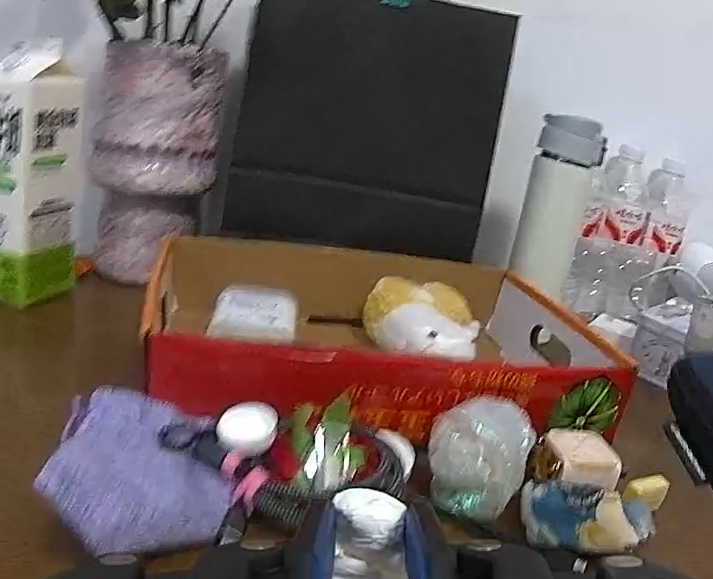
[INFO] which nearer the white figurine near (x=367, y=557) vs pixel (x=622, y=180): the white figurine near (x=367, y=557)
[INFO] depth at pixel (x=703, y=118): 74.0 cm
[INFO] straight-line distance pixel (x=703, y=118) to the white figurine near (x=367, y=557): 80.5 cm
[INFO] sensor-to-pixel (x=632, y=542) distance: 31.9 cm
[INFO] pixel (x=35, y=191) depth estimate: 49.6 cm
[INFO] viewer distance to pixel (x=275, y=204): 61.4 cm
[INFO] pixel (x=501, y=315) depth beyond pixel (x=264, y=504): 32.1 cm
